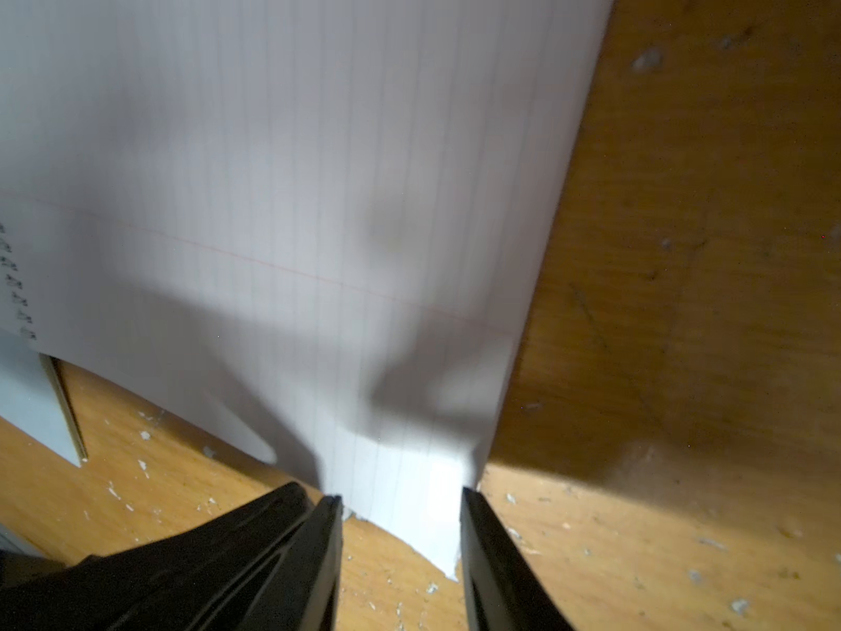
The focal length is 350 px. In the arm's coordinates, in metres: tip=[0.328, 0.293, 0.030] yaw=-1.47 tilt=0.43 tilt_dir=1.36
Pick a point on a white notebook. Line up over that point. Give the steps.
White notebook: at (250, 193)
Spot straight below the gripper: (416, 464)
Offset right in the picture ≈ -0.047 m
Offset up in the picture ≈ 0.076 m
Picture right, in the arm's axes = (cos(yaw), sin(yaw)) = (cos(-1.47), sin(-1.47)) = (0.101, -0.995)
Picture up, in the arm's axes = (-sin(yaw), cos(yaw)) = (0.995, 0.101)
Move = offset right × picture right + offset up × picture up = -0.047 × (0.101, -0.995) + 0.076 × (0.995, 0.101) = (0.071, 0.054) m
Target = tip + move = (0.328, 0.293) + (0.071, 0.054) = (0.399, 0.347) m
Distance to move = √(0.071² + 0.054²) = 0.089 m
Lined up before the move (within 0.02 m)? 0.089 ≥ 0.02, so no
